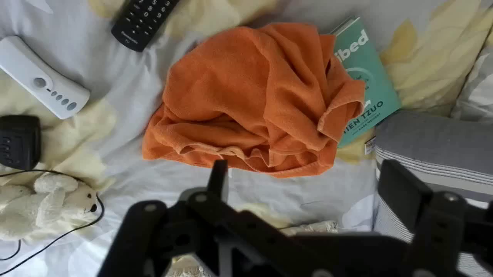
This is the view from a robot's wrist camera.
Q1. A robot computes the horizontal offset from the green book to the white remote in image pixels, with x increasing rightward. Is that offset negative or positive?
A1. negative

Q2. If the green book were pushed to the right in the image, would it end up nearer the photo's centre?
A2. no

